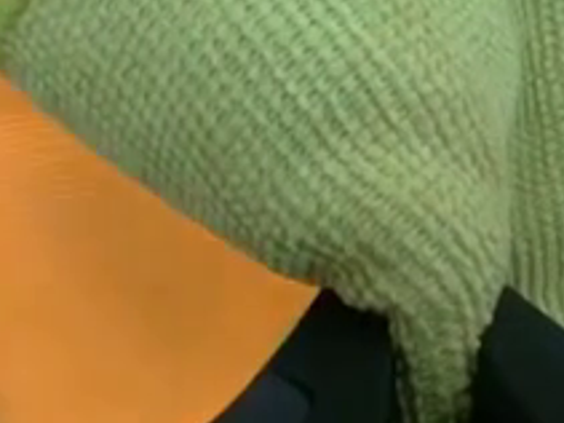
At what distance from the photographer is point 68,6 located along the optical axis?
94mm

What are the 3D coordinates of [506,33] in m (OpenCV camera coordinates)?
(0.026, -0.021, 0.100)

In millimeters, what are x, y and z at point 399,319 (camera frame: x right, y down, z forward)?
(12, 11, 86)

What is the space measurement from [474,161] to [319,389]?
0.032 m

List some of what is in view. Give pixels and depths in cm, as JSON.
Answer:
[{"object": "folded lime green towel", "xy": [338, 87], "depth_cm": 8.9}]

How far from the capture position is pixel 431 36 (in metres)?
0.093

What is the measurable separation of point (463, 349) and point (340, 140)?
24 mm

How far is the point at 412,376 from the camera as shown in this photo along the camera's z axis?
84 mm

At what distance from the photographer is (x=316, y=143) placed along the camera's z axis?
0.089 meters

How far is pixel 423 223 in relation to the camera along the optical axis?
0.285 feet

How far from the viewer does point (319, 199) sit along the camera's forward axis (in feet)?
0.289

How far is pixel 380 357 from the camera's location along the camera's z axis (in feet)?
0.266

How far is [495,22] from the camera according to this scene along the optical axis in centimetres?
9.9
